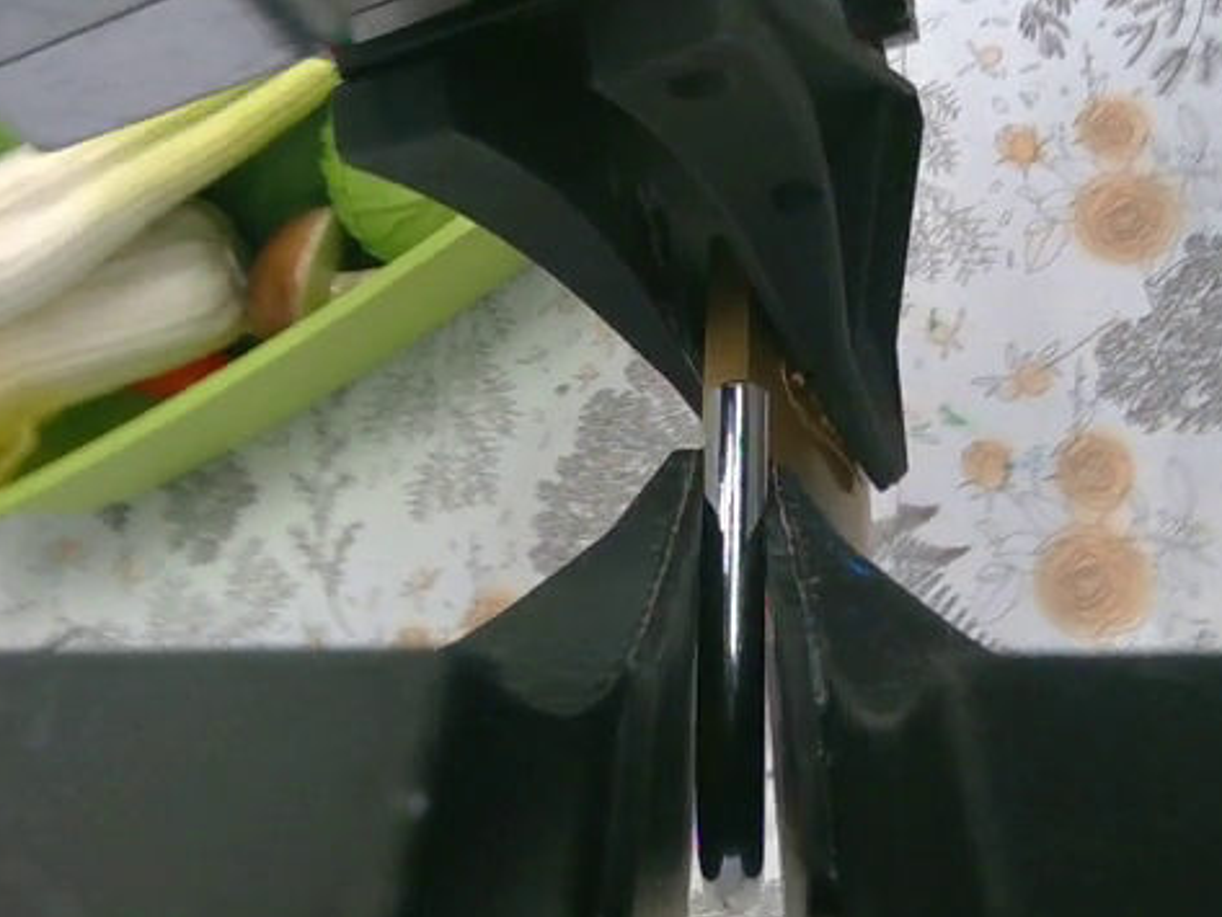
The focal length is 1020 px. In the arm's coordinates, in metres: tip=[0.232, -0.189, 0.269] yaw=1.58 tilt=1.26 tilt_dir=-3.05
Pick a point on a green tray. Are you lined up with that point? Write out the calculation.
Green tray: at (112, 450)
Going straight down, the gripper lands at: (735, 480)
Gap right in the image ~ -0.307 m
Gap up in the image ~ 0.073 m
Image right, in the arm's axes = (cos(yaw), sin(yaw)) = (cos(1.58), sin(1.58)) = (-0.009, 1.000)
Image up, in the arm's axes = (-sin(yaw), cos(yaw)) = (-1.000, -0.009)
Move = gap right * image right + gap up * image up = -0.307 * (-0.009, 1.000) + 0.073 * (-1.000, -0.009) = (-0.070, -0.308) m
Goal = tip + move = (0.232, -0.189) + (-0.070, -0.308) = (0.162, -0.497) m
Distance to move = sqrt((-0.070)**2 + (-0.308)**2) = 0.316 m
Lined up (within 0.02 m)? 0.316 >= 0.02, so no
